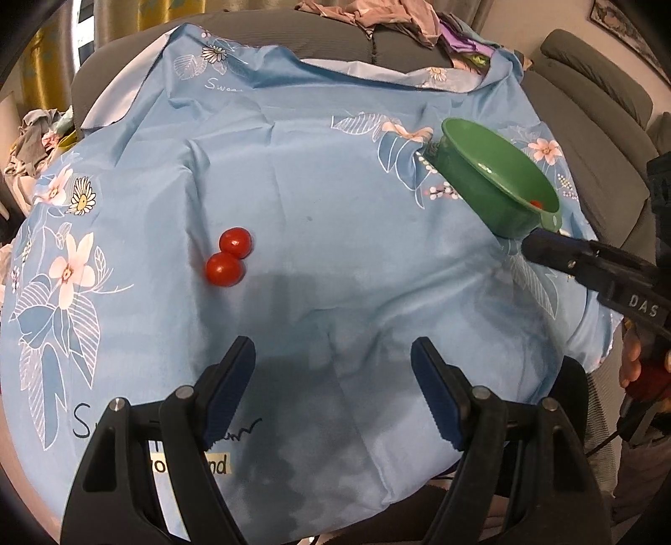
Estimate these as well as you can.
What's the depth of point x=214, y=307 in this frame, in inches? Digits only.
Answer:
6.5
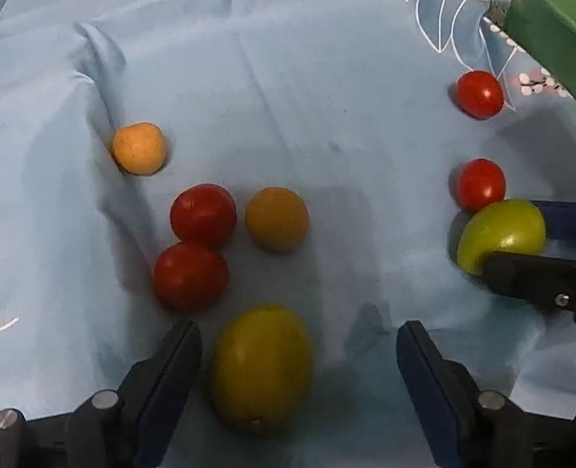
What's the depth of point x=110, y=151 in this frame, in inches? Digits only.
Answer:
6.1
